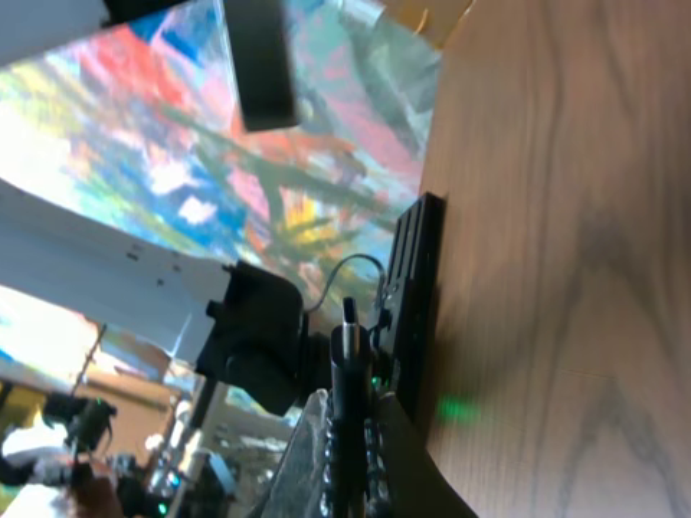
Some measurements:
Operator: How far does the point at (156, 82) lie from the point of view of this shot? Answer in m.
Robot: 0.961 m.
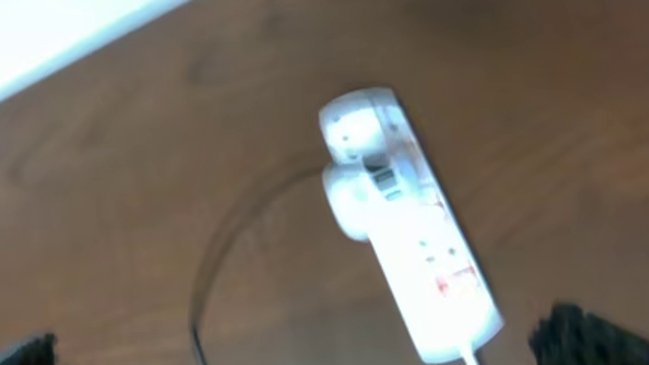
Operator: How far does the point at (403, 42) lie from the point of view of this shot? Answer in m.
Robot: 0.449 m.
